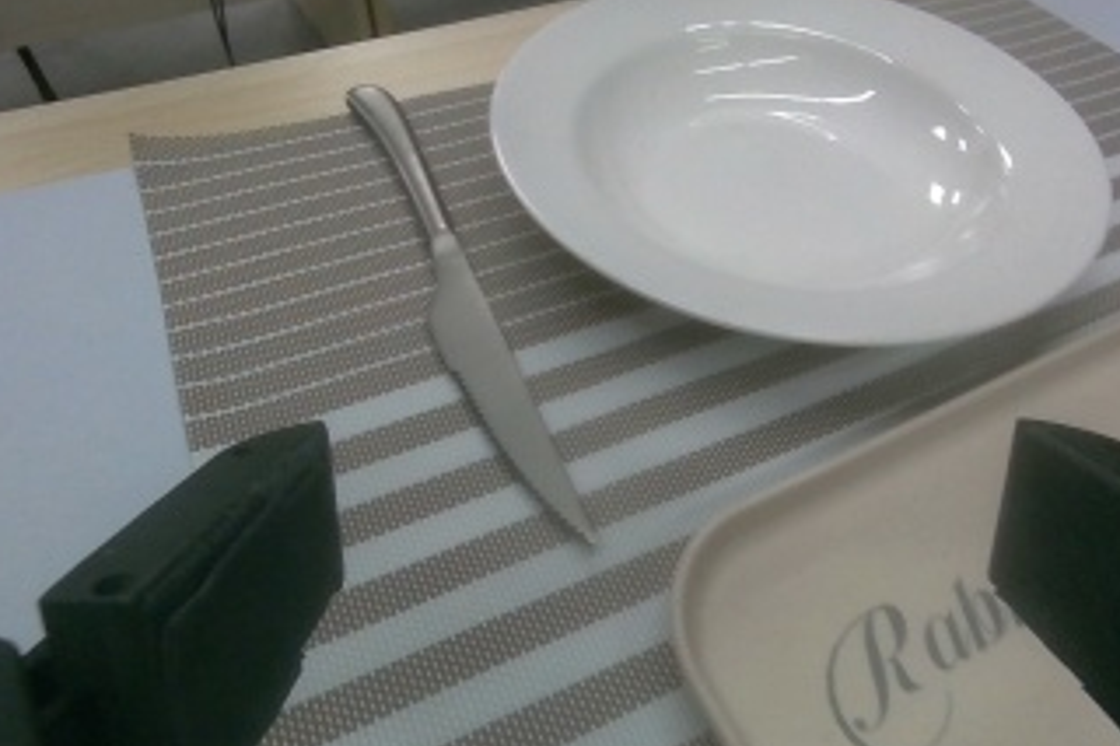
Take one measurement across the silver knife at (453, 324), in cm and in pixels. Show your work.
True span ~ 2.0 cm
Edges: (431, 335), (488, 309)
Span in pixels = sqrt((488 - 431)**2 + (335 - 309)**2) = 63 px
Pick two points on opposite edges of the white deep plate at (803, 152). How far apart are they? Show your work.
True span ~ 20.4 cm
Edges: (498, 166), (1104, 166)
Span in pixels = 1104 - 498 = 606 px
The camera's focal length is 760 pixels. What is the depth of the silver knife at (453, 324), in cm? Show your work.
Distance = focal length * true span / span in pixels = 760 * 2.0 / 63 = 24.1 cm
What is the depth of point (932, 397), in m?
0.236
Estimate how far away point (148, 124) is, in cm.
33.9
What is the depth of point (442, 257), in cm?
25.5
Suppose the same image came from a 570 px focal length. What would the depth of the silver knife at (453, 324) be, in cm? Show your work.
Distance = focal length * true span / span in pixels = 570 * 2.0 / 63 = 18.1 cm
